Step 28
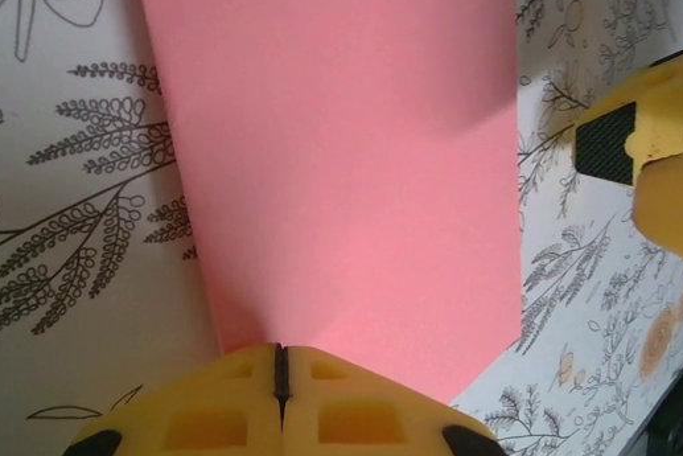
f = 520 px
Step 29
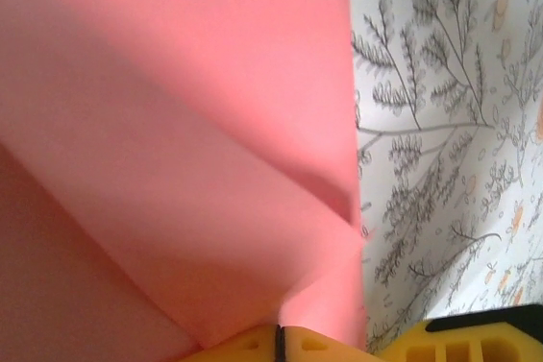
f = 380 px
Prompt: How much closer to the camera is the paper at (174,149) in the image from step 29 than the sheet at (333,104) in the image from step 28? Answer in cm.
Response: 3.7 cm

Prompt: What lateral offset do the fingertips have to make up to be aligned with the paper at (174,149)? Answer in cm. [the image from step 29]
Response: left by 1.8 cm

